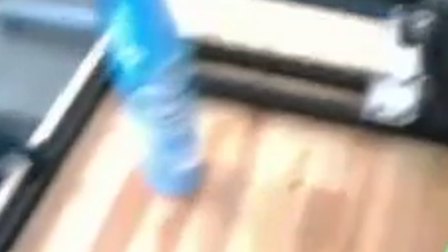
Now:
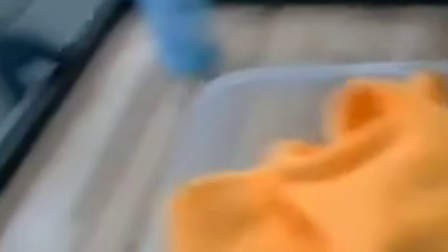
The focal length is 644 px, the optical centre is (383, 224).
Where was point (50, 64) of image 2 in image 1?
[26, 161]
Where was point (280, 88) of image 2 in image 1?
out of view
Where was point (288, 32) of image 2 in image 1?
[274, 150]
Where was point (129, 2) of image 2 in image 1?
[114, 77]
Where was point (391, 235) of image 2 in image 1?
out of view
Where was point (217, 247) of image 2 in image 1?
out of view
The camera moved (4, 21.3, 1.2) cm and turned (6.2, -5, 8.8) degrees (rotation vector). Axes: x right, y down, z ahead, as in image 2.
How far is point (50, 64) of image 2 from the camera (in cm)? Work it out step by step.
In image 1: (26, 161)
Lens distortion: small
With the camera's turn undone = (26, 161) rotated by (-6.2, 5, -8.8) degrees = (96, 281)
Disparity in y = 281 - 64 = 217 px
Pixels from centre = 281 - 224 = 57 px
Depth = (focal length × move down - pixels from centre × move ahead) / disparity = (644 × 21.3 - 57 × 1.2) / 217 = (13717.2 - 68.4) / 217 = 13648.8 / 217 = 62.9 cm
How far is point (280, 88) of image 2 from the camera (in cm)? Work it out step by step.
In image 1: out of view, so can't triangulate
Depth by eye ≈ 37.4 cm
